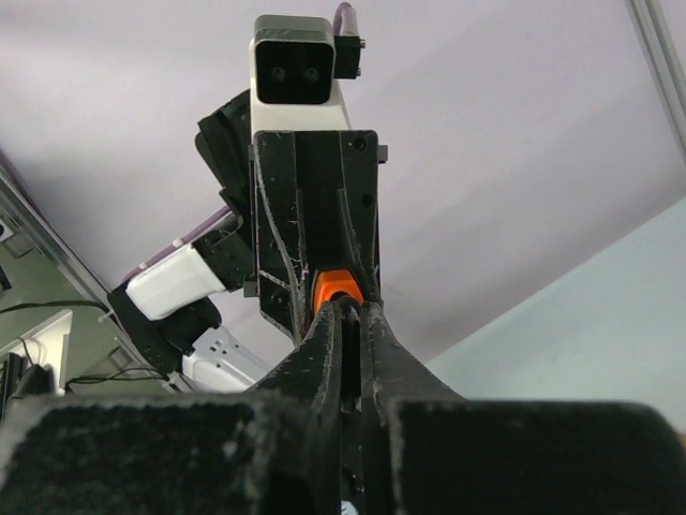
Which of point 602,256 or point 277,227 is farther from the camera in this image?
point 602,256

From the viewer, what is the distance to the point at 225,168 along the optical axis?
34.4 centimetres

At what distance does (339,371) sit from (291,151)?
166mm

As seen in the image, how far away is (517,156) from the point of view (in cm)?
81.0

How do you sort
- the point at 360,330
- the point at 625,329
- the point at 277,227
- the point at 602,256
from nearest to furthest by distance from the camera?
the point at 360,330, the point at 277,227, the point at 625,329, the point at 602,256

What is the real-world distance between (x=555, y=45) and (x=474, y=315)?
0.497m

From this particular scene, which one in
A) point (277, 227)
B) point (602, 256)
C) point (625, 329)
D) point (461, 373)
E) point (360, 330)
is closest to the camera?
point (360, 330)

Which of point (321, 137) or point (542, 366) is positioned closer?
point (321, 137)

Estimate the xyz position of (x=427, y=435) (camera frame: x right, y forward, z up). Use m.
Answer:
(0.006, 0.033, -0.013)

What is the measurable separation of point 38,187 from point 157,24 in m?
0.311

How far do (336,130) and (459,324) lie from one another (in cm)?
69.4

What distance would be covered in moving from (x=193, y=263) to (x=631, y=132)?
0.810 m

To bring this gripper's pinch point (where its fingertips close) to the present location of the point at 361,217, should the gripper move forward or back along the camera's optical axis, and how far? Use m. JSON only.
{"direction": "forward", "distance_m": 0.085}

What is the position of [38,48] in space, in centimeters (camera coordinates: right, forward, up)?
(-44.2, 67.4, 30.2)

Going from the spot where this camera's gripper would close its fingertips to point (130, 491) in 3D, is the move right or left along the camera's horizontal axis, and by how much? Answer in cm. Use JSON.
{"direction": "left", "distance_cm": 1.8}

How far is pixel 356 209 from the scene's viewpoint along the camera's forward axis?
0.771 feet

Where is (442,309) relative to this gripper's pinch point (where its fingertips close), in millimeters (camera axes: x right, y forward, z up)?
(186, 723, -81)

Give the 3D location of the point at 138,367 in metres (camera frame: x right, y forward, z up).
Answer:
(-0.351, 0.798, -0.189)

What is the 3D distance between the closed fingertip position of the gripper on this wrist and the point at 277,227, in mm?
90

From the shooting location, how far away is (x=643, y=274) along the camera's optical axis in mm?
692

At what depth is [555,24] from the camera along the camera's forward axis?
2.486ft

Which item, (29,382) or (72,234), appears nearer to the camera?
(29,382)

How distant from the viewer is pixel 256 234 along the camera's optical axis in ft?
0.853

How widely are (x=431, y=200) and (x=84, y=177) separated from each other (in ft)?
1.865

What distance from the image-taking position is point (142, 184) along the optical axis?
0.739 m

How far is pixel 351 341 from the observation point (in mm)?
114

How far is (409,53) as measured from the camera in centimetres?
74.2
